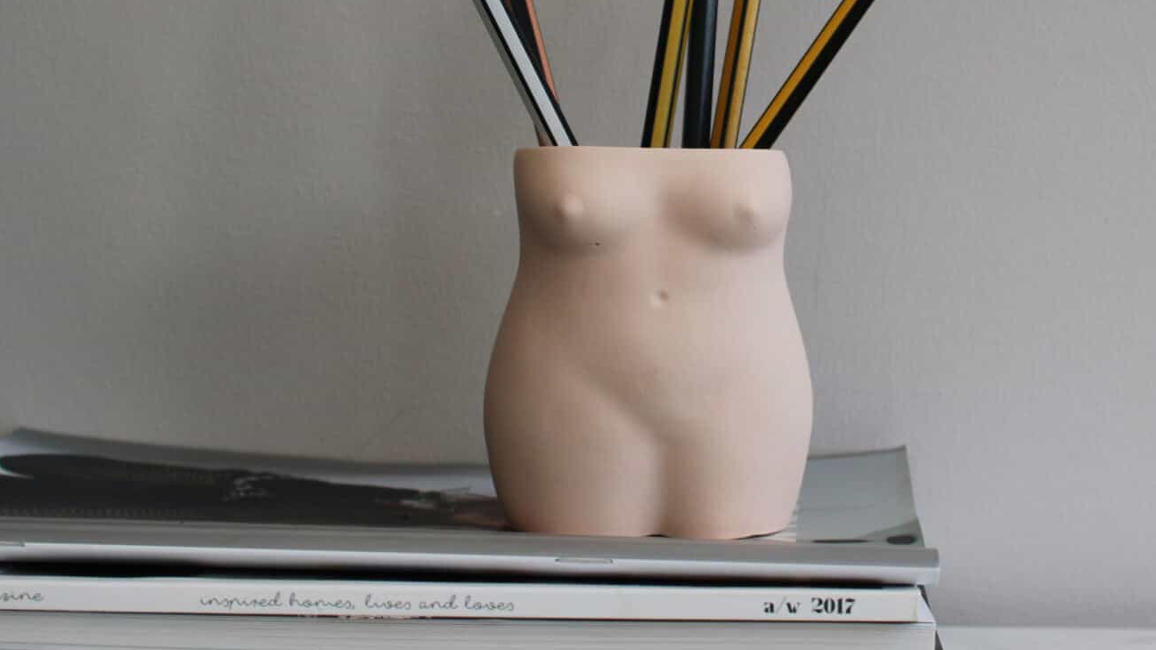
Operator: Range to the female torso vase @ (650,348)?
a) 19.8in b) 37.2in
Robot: a
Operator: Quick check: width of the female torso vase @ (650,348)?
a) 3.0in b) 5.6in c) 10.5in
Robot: a
